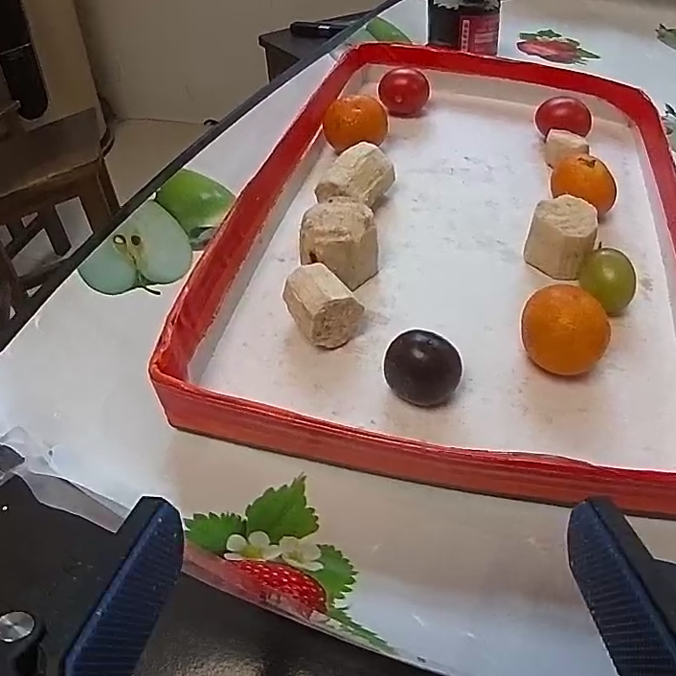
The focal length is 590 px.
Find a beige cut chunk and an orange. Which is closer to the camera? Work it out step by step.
Beige cut chunk: at (565, 225), depth ≈ 24.2 cm
Orange: at (565, 328), depth ≈ 20.5 cm
Compare the depths: 20.5 < 24.2
Closer to the camera: orange
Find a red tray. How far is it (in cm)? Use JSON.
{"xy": [533, 476], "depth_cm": 17.1}
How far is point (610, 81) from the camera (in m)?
0.348
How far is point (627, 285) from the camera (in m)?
0.235
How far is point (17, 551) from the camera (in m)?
0.172
